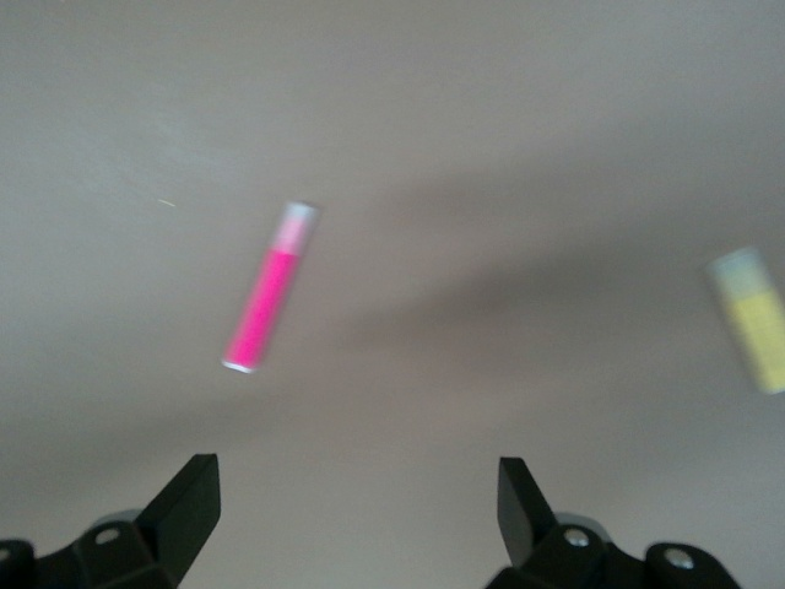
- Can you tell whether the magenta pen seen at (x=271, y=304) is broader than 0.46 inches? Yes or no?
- Yes.
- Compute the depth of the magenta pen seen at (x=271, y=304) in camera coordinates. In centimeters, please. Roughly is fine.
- Roughly 34 centimeters.
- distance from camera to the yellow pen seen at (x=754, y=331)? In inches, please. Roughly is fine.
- Roughly 15 inches.
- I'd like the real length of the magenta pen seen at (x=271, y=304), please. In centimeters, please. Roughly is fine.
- Roughly 13 centimeters.
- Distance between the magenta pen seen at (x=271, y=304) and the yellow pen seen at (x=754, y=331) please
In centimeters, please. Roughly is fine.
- Roughly 37 centimeters.
